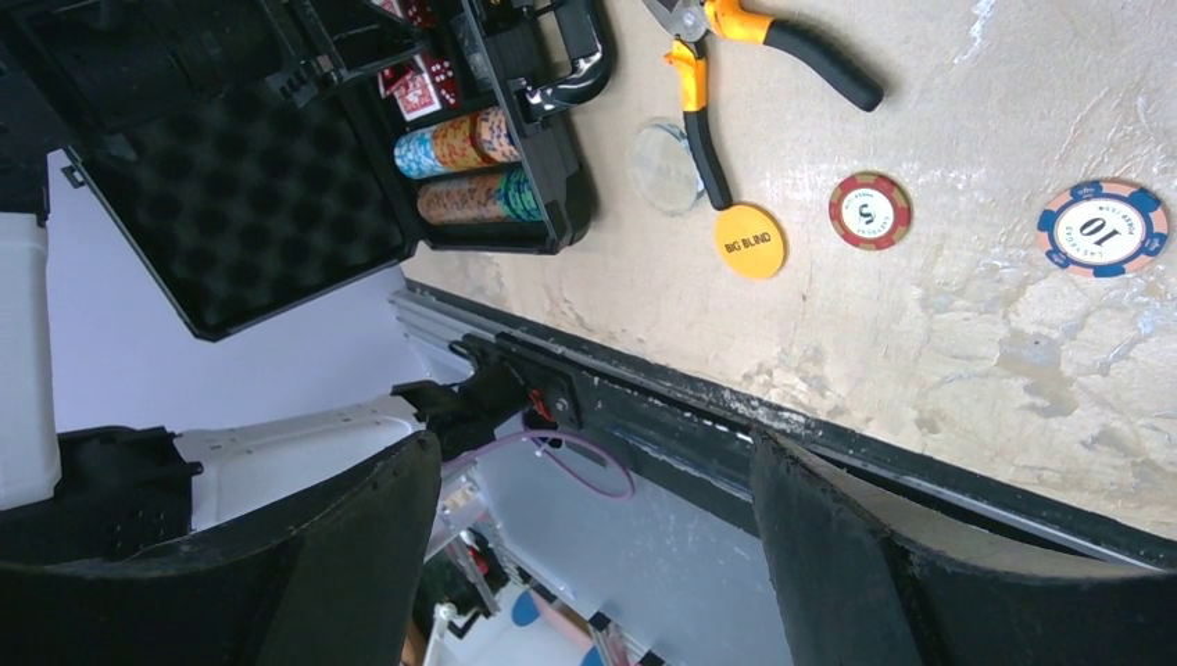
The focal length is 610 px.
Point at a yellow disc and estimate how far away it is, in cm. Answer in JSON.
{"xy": [750, 239], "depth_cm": 35.6}
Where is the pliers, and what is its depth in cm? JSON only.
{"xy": [832, 61], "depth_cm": 25.9}
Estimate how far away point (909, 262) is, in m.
0.29
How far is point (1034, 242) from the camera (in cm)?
25.1
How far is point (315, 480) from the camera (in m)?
0.51
